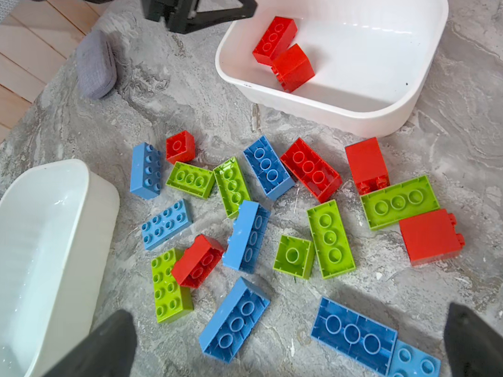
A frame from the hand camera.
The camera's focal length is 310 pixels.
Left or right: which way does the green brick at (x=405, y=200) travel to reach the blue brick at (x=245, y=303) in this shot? Left
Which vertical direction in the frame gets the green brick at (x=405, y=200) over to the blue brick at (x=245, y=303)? Down
